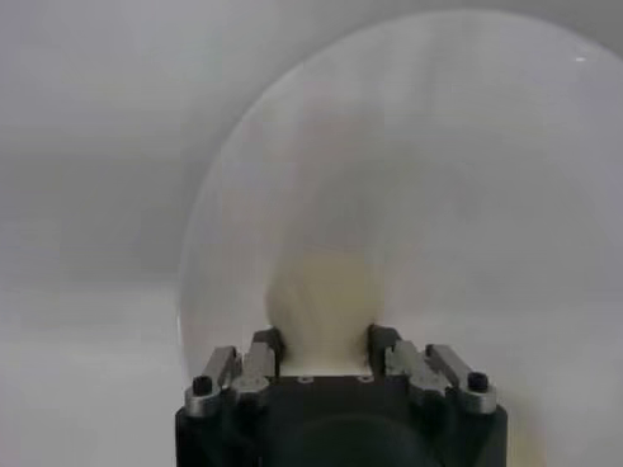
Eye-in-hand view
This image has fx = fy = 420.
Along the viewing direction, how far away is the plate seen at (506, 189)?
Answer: 24.8 cm
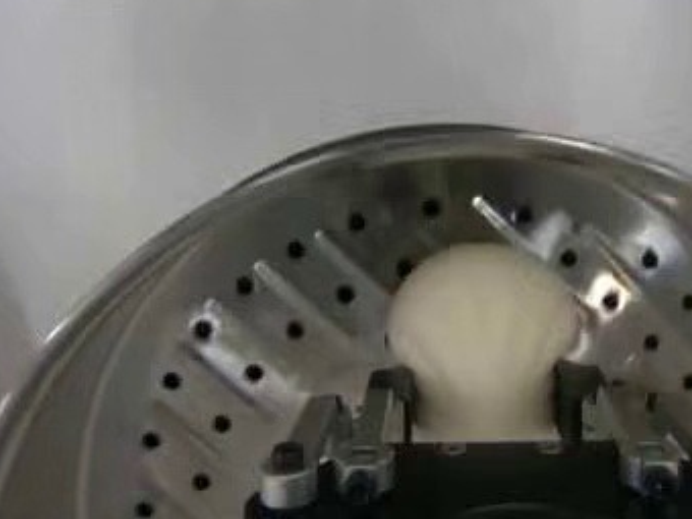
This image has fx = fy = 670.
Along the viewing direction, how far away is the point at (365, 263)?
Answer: 25.4 cm
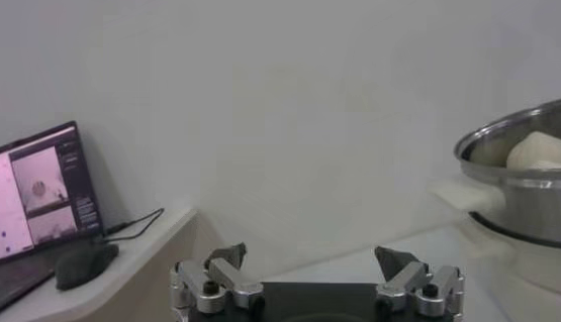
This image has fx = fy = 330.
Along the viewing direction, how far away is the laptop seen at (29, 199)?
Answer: 74.3 cm
